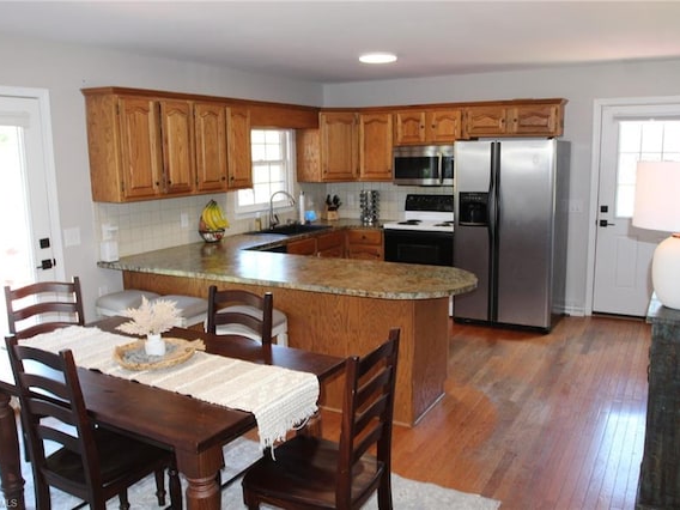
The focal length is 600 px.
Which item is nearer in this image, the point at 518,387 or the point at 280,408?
the point at 280,408

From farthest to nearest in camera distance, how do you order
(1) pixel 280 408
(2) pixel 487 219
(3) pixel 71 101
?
(2) pixel 487 219
(3) pixel 71 101
(1) pixel 280 408

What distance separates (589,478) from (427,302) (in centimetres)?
128

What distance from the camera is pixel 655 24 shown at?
3.65 metres

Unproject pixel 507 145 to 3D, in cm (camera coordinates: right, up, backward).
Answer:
(147, 97, -527)

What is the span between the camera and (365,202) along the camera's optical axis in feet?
22.0

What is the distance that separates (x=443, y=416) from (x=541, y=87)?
355 cm

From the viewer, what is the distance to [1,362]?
2.62 meters

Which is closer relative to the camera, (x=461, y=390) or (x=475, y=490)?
(x=475, y=490)

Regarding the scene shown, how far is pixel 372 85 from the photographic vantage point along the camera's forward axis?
665 centimetres

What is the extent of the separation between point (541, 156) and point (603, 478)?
2.93 meters

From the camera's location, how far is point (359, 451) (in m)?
2.10

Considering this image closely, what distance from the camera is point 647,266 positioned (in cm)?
570

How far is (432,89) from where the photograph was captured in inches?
248

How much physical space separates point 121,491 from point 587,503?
6.80 feet

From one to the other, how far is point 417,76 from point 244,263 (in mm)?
3110

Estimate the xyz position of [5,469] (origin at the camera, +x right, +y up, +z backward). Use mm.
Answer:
(-1412, -907, -2558)

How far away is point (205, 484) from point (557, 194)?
4.33 m

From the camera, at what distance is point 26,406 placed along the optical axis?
2.23 meters

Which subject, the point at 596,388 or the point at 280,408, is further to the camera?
the point at 596,388

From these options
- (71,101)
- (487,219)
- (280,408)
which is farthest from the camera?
(487,219)

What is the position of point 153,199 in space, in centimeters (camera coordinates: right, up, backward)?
(-136, 41, -441)

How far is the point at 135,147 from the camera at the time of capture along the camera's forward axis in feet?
13.7
